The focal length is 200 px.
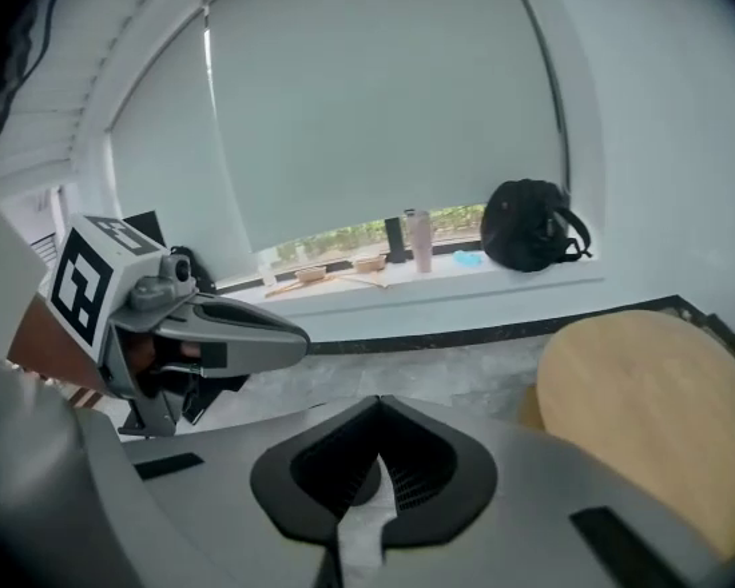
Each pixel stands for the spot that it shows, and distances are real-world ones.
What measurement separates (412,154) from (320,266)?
29.58 inches

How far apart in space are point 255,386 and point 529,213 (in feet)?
4.816

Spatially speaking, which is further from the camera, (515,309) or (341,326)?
(341,326)

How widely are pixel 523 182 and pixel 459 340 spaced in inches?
28.66

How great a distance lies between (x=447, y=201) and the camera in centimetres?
83.9

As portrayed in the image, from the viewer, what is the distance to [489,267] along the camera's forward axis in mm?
737

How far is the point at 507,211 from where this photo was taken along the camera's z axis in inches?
24.46

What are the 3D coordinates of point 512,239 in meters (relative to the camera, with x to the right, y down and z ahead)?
(0.517, -0.198, 0.612)

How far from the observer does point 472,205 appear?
826 mm

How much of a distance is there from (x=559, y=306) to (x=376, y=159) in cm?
108.2

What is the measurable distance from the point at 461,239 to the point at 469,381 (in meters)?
0.686

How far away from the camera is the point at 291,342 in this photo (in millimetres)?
151

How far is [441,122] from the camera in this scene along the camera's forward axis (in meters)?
0.682

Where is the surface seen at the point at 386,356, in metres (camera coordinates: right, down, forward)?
(0.096, 0.315, 0.993)

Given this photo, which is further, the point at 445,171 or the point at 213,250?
the point at 213,250

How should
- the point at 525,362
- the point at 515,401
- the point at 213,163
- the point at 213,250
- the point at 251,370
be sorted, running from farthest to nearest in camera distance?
the point at 213,250 > the point at 213,163 > the point at 525,362 > the point at 515,401 > the point at 251,370

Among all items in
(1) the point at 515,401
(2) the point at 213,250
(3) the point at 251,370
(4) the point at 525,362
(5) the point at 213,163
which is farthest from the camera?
(2) the point at 213,250

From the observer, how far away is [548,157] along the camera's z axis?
627mm

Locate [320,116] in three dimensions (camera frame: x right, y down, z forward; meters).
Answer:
(-0.230, -0.812, 0.754)

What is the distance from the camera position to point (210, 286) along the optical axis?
52.73 inches

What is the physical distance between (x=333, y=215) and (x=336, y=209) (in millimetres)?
36

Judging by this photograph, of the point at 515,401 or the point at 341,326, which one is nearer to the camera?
the point at 515,401

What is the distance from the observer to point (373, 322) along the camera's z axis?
0.941 m
